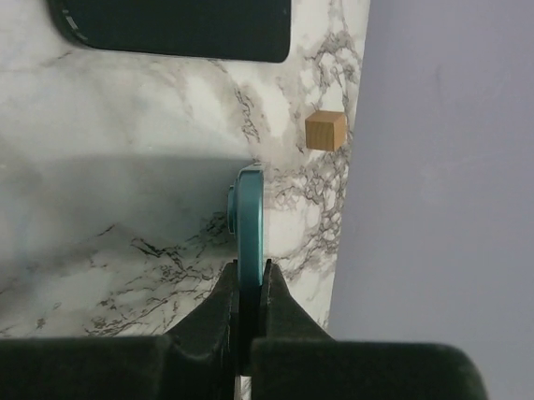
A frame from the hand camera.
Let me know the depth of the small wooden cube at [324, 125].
28.8 centimetres.

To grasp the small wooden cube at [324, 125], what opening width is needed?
3.4 centimetres.

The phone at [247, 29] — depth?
19.5 centimetres.

